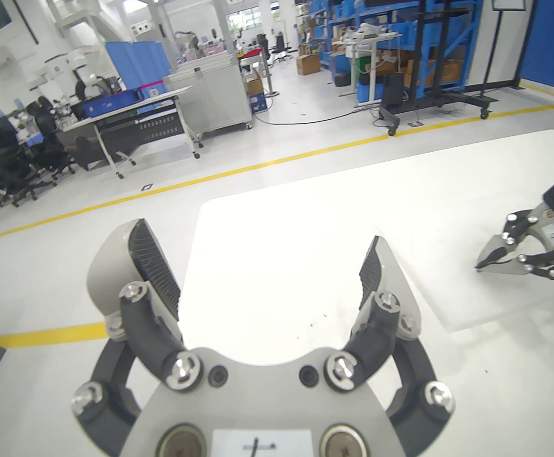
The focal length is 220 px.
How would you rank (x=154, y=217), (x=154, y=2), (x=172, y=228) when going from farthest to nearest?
1. (x=154, y=2)
2. (x=154, y=217)
3. (x=172, y=228)

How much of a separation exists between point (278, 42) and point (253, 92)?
4428mm

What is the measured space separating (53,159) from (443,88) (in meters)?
5.856

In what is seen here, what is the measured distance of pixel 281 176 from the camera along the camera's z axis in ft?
6.545

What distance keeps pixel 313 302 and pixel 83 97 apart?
407.1 cm

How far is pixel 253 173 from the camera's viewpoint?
2113 mm

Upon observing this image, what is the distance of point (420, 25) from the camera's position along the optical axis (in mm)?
1763

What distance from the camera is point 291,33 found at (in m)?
6.281

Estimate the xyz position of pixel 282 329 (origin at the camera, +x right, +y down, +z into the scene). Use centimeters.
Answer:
(0.7, 14.1, 30.0)

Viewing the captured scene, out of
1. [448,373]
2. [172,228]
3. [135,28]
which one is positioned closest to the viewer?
[448,373]

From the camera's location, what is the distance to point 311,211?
0.457m

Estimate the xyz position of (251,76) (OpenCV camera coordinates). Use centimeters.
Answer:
(-42.6, -258.9, 358.7)

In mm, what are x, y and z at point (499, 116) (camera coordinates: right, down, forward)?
(2253, -1135, 2050)

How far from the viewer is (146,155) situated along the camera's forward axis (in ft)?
10.121

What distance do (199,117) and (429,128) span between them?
2.826 metres

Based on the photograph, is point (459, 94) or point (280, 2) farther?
point (280, 2)

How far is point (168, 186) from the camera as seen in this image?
2248mm

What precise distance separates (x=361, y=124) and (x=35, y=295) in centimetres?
343.1

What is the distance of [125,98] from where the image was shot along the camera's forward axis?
86.93 inches

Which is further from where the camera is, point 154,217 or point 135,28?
point 135,28

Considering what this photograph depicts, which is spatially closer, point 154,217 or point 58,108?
point 154,217

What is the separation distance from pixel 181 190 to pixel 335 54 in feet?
13.928

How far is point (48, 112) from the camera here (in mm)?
2755
